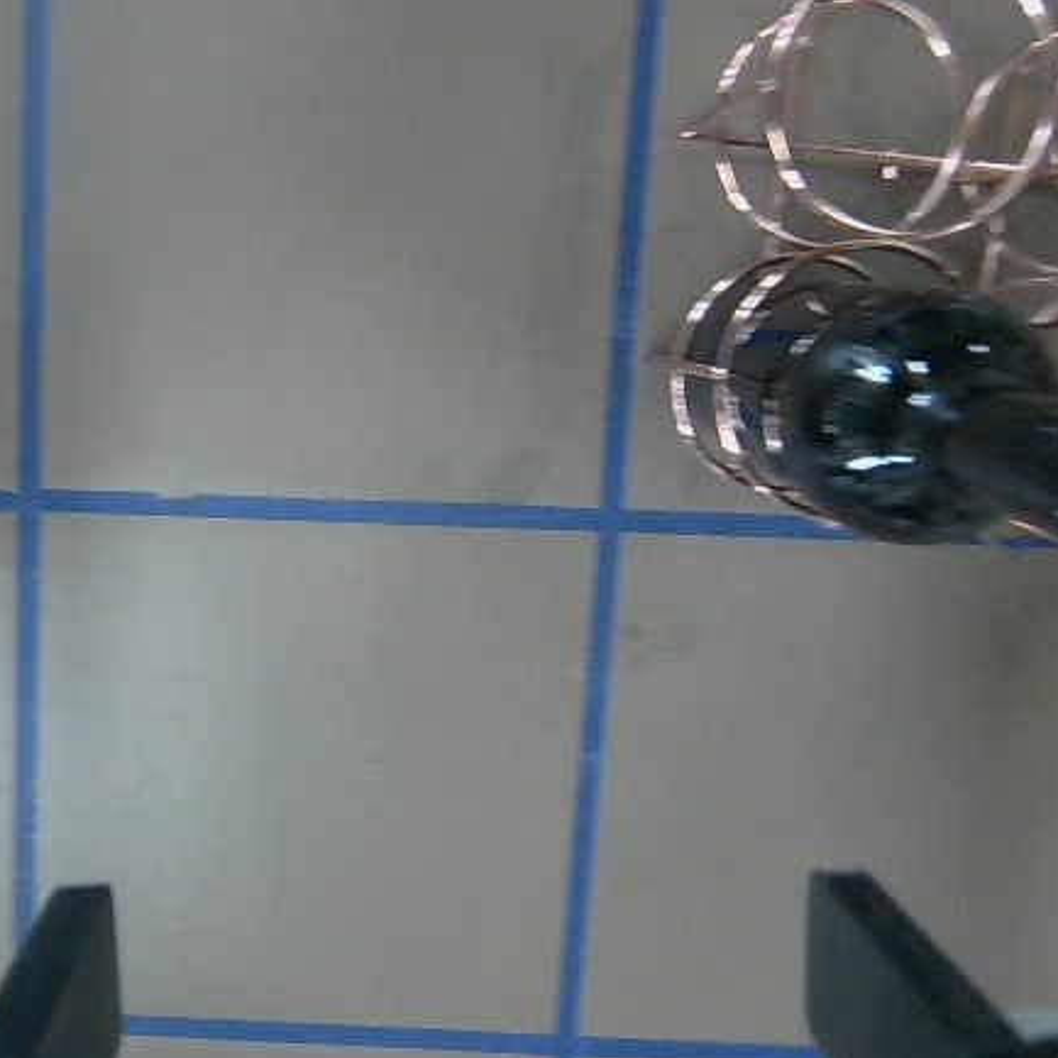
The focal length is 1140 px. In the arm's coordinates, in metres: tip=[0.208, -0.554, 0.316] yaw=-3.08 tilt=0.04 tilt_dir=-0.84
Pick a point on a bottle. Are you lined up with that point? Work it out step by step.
Bottle: at (915, 414)
Spot straight below the gripper: (423, 572)
Gap right in the picture: about 0.122 m
Gap up in the picture: about 0.065 m
Picture right, in the arm's axes = (cos(yaw), sin(yaw)) = (cos(-3.08), sin(-3.08)) = (-0.998, -0.062)
Picture up, in the arm's axes = (-sin(yaw), cos(yaw)) = (0.062, -0.998)
Move = gap right * picture right + gap up * picture up = 0.122 * (-0.998, -0.062) + 0.065 * (0.062, -0.998) = (-0.118, -0.072) m
New position = tip + move = (0.208, -0.554) + (-0.118, -0.072) = (0.090, -0.626) m
Length of the move = sqrt((-0.118)^2 + (-0.072)^2) = 0.138 m
Lined up (within 0.02 m)? 0.138 >= 0.02, so no
